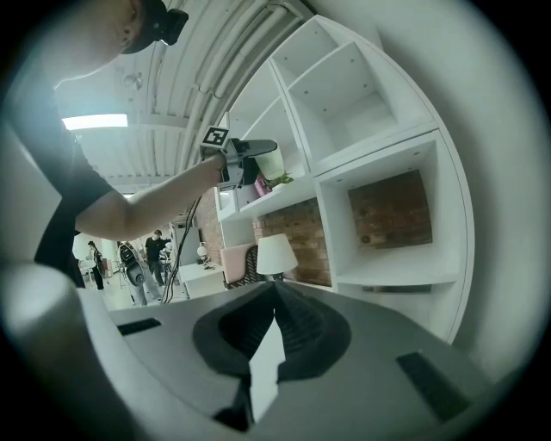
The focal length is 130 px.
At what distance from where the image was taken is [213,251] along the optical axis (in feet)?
6.725

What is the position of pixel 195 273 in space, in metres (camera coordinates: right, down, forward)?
(-1.091, 0.741, 1.523)

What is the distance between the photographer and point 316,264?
0.664m

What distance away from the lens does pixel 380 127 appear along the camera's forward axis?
1.074ft

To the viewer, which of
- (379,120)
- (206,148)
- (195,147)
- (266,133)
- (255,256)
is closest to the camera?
(206,148)

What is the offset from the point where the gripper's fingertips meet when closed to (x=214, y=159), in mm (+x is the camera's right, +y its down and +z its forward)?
(-139, -195, 175)

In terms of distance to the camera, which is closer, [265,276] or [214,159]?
[214,159]

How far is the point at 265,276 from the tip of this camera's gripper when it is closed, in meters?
0.817

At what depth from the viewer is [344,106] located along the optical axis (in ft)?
1.292

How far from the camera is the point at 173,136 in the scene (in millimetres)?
1579

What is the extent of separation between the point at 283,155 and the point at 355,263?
0.621 m

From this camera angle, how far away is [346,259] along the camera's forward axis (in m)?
0.324

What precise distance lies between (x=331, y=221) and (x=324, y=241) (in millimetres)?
358

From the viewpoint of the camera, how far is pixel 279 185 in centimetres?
56.4

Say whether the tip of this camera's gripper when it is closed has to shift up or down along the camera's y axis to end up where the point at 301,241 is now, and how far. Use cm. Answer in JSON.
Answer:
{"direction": "down", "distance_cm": 7.7}

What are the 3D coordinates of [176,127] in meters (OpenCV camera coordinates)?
(-1.348, -1.230, 1.292)

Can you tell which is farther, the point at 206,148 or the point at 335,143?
the point at 335,143

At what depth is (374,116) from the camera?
13.10 inches

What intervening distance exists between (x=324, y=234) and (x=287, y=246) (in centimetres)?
19.0

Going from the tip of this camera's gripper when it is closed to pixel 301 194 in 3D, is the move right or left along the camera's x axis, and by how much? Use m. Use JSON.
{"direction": "right", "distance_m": 0.102}

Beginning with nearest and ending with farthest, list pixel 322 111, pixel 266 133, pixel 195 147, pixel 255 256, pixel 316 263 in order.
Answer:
pixel 322 111 → pixel 266 133 → pixel 316 263 → pixel 255 256 → pixel 195 147

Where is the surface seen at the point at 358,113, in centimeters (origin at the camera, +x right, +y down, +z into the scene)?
(32.0, -40.8, 37.1)

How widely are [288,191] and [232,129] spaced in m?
0.578

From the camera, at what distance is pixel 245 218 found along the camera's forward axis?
0.872m

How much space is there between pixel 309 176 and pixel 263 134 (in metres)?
0.381

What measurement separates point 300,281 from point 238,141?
77.9 cm
